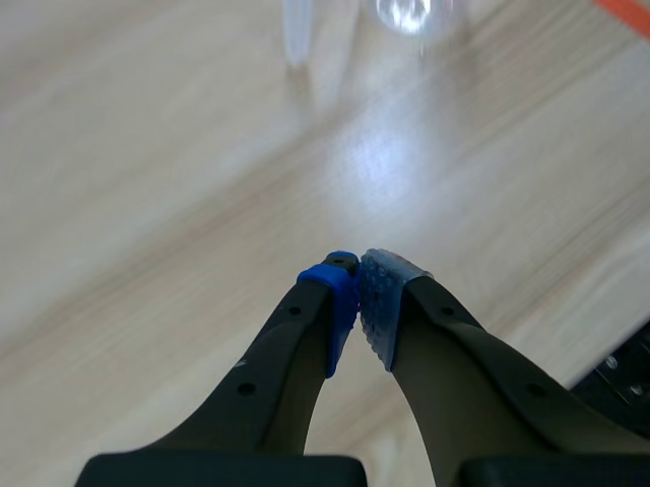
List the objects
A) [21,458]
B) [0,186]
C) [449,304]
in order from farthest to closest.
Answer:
[0,186]
[21,458]
[449,304]

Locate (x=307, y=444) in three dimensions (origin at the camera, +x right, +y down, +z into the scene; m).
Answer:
(-0.010, 0.096, 0.197)

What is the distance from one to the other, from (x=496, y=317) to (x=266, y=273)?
0.414 ft

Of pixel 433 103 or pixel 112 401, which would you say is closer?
pixel 112 401

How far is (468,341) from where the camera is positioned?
3.11 inches

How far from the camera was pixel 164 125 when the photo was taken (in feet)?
0.869

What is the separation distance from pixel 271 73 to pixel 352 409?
0.718 feet

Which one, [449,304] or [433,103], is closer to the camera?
[449,304]

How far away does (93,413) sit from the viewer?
0.211 metres

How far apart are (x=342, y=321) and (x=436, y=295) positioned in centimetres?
3.0

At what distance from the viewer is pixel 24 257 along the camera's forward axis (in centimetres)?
24.3

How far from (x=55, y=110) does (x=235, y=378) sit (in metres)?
0.296

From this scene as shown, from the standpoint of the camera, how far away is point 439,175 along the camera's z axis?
0.237m

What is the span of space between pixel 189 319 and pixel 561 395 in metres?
0.195

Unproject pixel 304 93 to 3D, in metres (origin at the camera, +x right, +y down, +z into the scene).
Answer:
(-0.016, -0.105, 0.263)

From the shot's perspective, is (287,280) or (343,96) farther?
(343,96)

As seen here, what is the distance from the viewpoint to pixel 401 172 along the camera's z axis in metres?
0.239

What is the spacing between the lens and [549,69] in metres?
0.252

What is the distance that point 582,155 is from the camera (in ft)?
0.763

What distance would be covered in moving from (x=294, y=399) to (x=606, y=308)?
0.197 m

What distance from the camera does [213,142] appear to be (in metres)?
0.257

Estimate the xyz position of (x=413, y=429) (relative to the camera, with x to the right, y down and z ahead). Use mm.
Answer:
(42, 87, 195)

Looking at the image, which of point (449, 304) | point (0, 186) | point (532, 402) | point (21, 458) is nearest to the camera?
point (532, 402)
